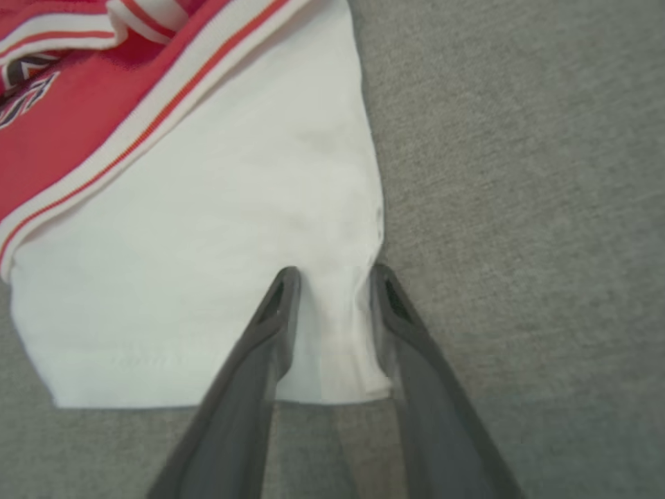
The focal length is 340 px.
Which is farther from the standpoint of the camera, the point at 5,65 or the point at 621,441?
the point at 5,65

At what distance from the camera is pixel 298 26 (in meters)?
0.108

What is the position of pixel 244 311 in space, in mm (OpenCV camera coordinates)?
(-25, 17, 94)

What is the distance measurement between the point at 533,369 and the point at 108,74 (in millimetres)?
187

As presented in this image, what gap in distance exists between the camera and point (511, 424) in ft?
0.245

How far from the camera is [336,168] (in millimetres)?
96

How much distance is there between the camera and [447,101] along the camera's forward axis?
0.311ft

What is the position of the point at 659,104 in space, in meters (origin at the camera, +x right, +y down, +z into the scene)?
(0.077, -0.034, 0.078)

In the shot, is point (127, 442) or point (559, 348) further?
point (127, 442)

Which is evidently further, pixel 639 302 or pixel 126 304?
pixel 126 304

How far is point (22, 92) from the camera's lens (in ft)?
0.561

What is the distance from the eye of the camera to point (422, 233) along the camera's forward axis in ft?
0.287

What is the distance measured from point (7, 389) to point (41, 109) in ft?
0.421

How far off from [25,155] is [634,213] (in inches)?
8.77

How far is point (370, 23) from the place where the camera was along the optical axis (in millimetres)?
111

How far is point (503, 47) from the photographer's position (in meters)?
0.094

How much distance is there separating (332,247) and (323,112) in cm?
4.2

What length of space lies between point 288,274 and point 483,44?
3.36 inches

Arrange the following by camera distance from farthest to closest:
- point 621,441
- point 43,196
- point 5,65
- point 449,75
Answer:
1. point 5,65
2. point 43,196
3. point 449,75
4. point 621,441

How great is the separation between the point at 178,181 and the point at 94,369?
6.4 centimetres

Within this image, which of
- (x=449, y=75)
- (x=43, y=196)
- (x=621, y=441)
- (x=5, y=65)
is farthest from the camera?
(x=5, y=65)

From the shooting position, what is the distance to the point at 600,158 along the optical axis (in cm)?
7.9

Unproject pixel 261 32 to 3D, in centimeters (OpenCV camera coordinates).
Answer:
(-2.3, -7.0, 10.7)
